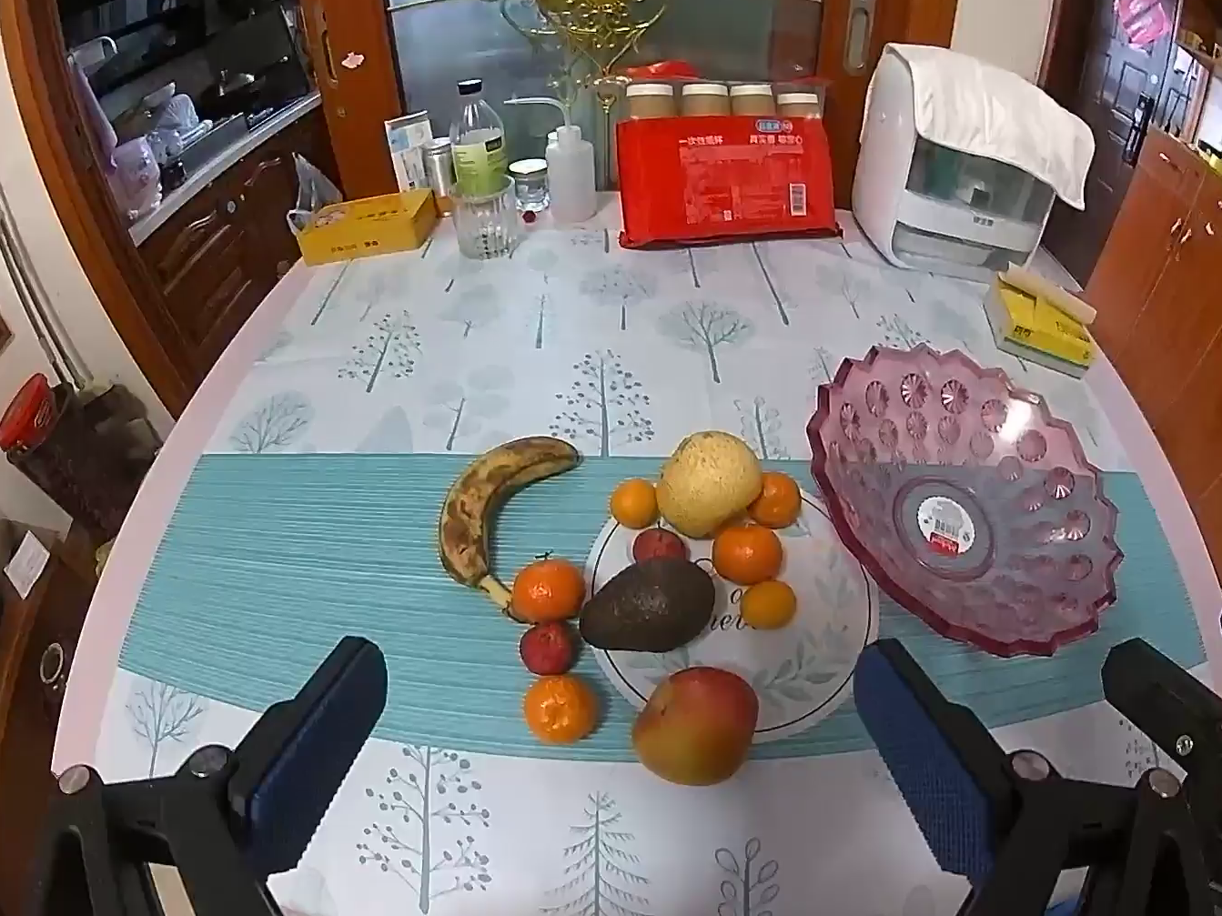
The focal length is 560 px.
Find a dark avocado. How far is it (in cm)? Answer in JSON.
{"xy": [654, 605], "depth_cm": 31.8}
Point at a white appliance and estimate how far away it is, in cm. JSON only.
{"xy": [968, 157], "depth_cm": 48.9}
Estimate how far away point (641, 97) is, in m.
0.53
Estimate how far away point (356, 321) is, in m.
0.57
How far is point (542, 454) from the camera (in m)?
0.41
